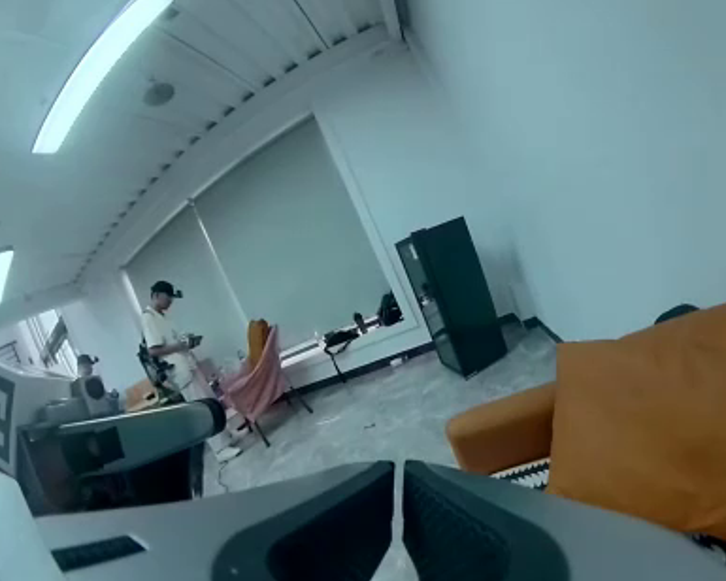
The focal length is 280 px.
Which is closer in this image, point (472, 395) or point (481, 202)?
point (472, 395)

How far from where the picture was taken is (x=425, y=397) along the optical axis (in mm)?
1898

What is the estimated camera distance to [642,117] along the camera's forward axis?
1.325 ft

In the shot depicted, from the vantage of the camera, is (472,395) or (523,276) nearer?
(472,395)

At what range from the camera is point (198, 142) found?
8.996 ft

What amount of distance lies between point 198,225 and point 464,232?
2922mm

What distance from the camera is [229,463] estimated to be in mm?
2199

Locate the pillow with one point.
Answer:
(689, 423)

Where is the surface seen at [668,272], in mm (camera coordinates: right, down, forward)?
(741, -70, 474)

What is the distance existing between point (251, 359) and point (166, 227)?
2.092m

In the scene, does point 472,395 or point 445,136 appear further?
point 445,136

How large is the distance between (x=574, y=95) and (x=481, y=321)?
4.836 ft

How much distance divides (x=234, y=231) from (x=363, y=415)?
2354 millimetres

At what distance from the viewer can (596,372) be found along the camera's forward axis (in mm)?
433

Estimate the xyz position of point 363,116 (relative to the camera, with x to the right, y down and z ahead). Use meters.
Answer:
(-0.033, -1.517, 2.343)

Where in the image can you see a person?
(166,342)

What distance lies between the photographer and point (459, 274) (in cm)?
179.4

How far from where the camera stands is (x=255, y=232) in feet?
9.868

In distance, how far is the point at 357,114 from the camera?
2352 millimetres
